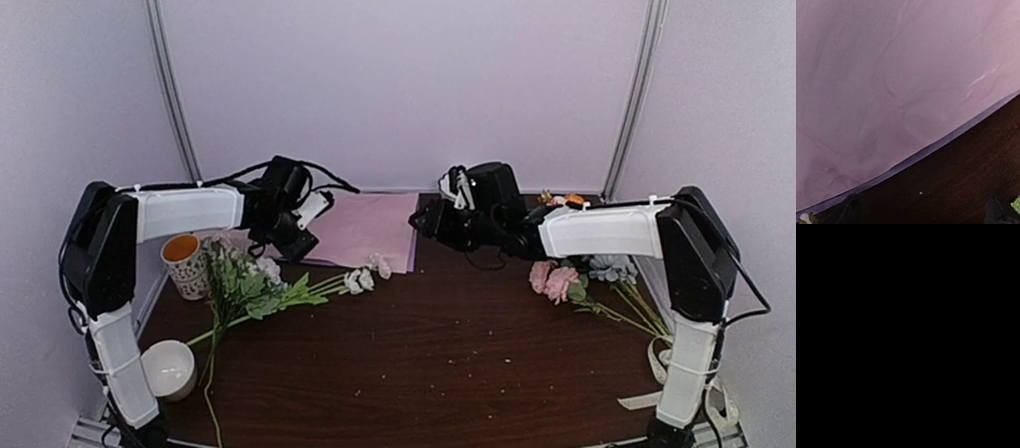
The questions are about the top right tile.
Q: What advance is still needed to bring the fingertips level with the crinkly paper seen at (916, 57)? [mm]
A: 127 millimeters.
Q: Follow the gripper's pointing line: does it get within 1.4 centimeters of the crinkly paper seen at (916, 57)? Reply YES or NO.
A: NO.
